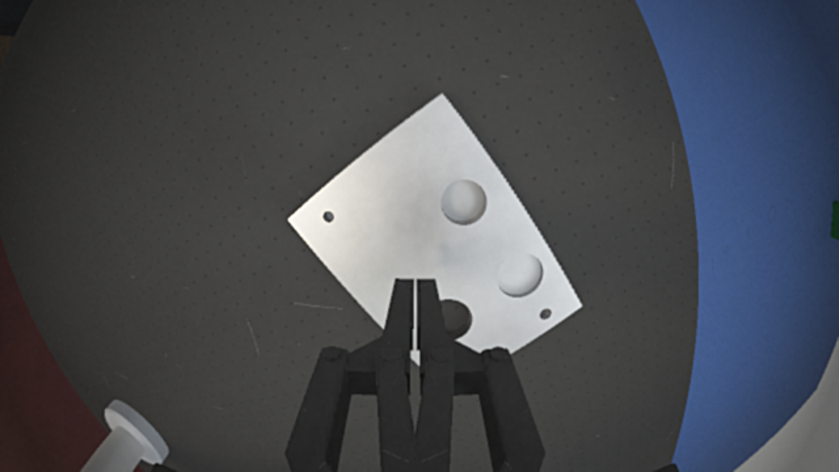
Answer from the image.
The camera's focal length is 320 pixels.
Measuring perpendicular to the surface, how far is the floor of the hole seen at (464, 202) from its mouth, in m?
roughly 0.008 m

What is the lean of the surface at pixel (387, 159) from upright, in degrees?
roughly 90°

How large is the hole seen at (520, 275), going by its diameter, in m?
roughly 0.023 m

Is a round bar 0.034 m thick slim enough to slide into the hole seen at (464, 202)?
no

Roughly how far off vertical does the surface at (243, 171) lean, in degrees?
roughly 90°

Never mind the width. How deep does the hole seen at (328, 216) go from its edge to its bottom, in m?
roughly 0.006 m

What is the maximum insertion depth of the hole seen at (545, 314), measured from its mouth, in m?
roughly 0.005 m

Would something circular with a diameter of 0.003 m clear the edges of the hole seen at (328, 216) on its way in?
yes

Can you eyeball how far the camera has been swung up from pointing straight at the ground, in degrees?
roughly 17°

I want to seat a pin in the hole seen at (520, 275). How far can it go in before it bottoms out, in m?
roughly 0.003 m

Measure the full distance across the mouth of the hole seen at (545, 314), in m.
roughly 0.007 m

